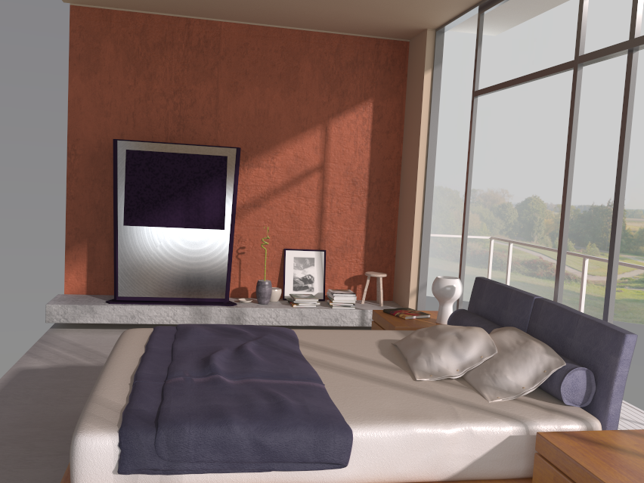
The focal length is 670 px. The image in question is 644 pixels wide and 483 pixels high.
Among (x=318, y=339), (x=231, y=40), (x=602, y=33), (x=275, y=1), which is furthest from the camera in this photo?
(x=602, y=33)

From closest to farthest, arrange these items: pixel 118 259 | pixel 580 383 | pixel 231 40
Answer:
pixel 580 383 < pixel 118 259 < pixel 231 40

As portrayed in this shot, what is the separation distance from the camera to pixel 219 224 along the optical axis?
264 inches

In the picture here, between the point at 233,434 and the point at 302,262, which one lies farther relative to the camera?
the point at 302,262

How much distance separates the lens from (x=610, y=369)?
3010mm

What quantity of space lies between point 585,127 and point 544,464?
21.2 m

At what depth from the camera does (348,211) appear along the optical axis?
737 cm

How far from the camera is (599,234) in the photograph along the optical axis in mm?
21780

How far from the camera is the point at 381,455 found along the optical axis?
106 inches

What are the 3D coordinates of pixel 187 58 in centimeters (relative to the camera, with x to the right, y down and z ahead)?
(-137, -187, 692)

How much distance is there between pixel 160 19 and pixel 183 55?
1.34 ft

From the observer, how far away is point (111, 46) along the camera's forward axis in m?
6.78

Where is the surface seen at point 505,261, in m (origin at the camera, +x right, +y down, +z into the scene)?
(6.43, 0.72, 23.32)

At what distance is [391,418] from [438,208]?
2209 centimetres

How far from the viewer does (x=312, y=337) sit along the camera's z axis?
4207 millimetres

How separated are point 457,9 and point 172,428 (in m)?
4.77

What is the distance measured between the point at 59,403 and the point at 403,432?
2.71 m

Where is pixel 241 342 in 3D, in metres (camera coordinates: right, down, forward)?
(-0.46, 0.58, 3.84)

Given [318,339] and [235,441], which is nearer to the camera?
[235,441]

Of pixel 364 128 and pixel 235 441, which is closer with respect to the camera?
pixel 235 441

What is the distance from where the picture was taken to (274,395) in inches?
113

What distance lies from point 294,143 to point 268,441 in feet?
16.3

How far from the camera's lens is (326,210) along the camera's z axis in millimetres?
7328
